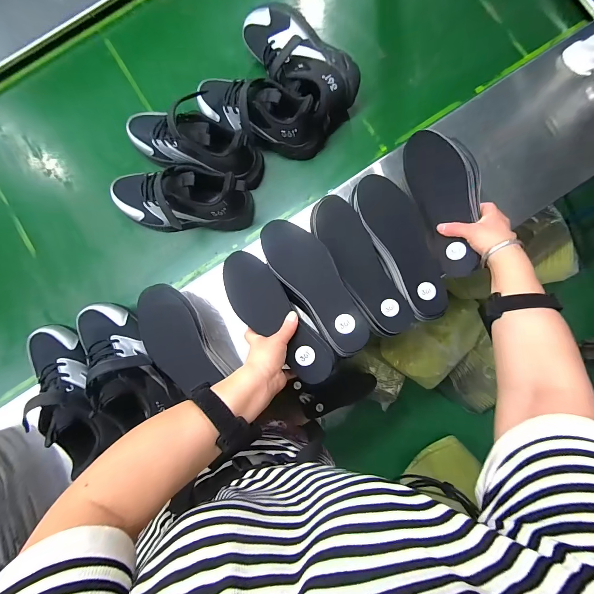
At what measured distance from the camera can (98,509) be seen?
0.211m

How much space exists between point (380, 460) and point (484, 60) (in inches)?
46.71

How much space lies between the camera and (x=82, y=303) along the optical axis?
0.518m

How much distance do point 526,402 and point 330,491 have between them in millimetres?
218

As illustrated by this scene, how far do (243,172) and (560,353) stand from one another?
0.494m

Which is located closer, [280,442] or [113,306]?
[280,442]

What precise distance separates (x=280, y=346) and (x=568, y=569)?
0.283 m

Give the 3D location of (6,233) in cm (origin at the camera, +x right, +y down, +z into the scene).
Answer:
(-54.4, -11.8, 53.6)

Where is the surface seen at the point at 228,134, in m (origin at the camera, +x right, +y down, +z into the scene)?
(-0.113, -0.267, 0.468)

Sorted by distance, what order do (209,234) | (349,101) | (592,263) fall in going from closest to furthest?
1. (349,101)
2. (209,234)
3. (592,263)

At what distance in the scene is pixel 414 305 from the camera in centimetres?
43.6

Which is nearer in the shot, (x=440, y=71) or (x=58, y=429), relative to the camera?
(x=58, y=429)

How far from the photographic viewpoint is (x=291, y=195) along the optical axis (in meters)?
0.545

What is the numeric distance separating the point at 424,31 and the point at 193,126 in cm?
48.0

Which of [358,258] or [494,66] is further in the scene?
[494,66]

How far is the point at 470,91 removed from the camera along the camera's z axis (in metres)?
0.539

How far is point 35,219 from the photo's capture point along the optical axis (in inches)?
21.32

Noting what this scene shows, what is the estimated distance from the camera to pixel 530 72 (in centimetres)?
51.4

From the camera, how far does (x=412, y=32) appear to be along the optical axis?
1.795 ft

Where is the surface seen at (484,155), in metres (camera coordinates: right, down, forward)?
(0.346, -0.260, 0.524)

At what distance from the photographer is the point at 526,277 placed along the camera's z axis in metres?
0.357

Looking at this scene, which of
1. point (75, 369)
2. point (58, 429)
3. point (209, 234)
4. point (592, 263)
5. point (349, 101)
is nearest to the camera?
point (58, 429)

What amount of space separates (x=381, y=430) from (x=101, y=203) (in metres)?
1.100
